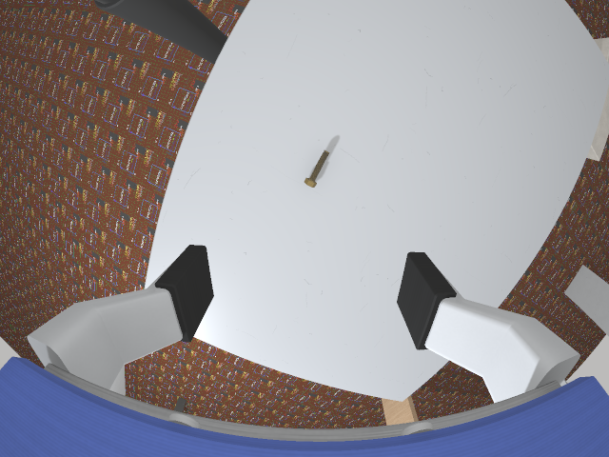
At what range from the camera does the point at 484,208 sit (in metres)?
0.324

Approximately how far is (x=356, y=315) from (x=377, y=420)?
2.297 meters

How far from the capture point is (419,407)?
1869mm

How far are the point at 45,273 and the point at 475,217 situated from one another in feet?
8.727

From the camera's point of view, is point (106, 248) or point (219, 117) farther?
point (106, 248)

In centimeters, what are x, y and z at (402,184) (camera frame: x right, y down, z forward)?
(12.1, -5.5, 31.7)

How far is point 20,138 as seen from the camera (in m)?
1.047

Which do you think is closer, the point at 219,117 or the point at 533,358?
the point at 533,358

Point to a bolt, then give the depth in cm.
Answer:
[316,170], 30.5 cm

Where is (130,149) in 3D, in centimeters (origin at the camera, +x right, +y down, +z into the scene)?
(-87.3, -39.9, 111.5)

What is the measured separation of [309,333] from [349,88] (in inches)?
14.10

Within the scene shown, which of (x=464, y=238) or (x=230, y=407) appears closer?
(x=464, y=238)

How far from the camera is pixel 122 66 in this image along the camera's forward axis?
950 mm

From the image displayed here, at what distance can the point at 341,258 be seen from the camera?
0.357 metres

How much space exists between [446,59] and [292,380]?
1940 mm

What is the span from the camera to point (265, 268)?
0.365m

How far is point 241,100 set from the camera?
0.929ft

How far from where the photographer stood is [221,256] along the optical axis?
36.0 centimetres
